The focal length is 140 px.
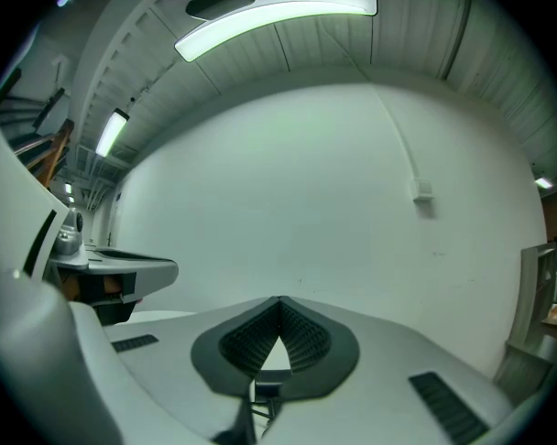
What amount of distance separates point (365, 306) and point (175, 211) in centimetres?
109.7

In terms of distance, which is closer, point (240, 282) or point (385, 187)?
point (385, 187)

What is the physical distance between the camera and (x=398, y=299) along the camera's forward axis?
0.354 metres

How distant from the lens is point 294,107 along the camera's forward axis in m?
0.629

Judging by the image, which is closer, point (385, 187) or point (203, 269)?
point (385, 187)

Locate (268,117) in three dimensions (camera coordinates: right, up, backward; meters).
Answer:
(-0.054, 0.587, -0.665)

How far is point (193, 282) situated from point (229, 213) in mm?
418

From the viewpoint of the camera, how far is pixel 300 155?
0.564m

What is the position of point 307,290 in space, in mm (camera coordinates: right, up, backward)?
(104, -247, -463)

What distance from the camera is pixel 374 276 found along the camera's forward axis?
401 millimetres

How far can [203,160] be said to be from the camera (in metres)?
0.759

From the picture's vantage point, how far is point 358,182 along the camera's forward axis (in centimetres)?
47.2

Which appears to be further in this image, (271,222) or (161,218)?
(161,218)

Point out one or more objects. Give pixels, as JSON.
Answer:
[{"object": "socket", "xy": [423, 194]}]

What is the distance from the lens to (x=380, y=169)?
45.2cm

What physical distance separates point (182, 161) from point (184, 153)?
0.076 m

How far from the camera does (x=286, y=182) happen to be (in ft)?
1.841

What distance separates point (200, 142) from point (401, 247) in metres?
1.257
